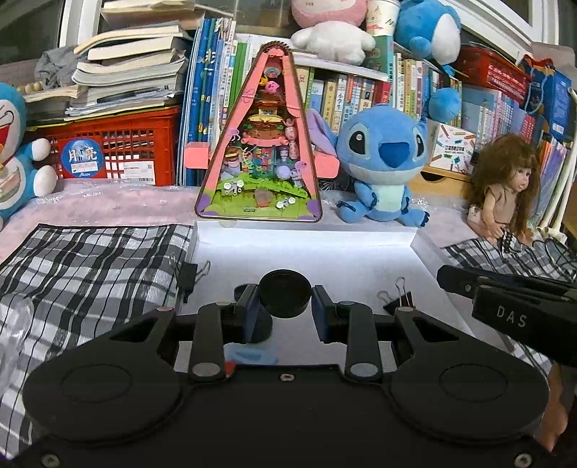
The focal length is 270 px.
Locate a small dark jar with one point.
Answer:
(261, 325)

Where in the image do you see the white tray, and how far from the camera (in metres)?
(306, 245), 0.323 metres

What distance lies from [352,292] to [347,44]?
431mm

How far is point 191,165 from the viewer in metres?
0.37

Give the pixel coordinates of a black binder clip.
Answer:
[399,302]

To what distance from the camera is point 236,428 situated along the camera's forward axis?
4.1cm

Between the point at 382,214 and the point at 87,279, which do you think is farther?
the point at 382,214

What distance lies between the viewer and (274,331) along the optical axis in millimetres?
217

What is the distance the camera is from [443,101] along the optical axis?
1.417ft

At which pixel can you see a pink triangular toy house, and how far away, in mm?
[263, 144], 346 mm

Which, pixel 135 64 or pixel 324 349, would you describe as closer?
pixel 324 349

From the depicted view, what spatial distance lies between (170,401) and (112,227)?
0.34m

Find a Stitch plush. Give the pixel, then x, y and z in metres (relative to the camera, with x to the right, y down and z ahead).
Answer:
(382,161), at (0.135, -0.092, 0.356)

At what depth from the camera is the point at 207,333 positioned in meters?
0.08

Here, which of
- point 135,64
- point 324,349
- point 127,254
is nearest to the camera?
point 324,349

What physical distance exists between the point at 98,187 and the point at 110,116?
12.1 centimetres

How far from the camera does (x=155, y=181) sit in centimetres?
41.9

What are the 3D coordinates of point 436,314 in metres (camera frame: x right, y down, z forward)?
(0.164, 0.096, 0.251)

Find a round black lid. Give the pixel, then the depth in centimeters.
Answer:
(285,294), 16.5 centimeters

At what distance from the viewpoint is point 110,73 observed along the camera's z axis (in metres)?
0.30

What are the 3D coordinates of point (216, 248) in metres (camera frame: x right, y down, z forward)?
(-0.080, 0.024, 0.298)

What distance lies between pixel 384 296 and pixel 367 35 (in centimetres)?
48.7

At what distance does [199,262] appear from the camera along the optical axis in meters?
0.27
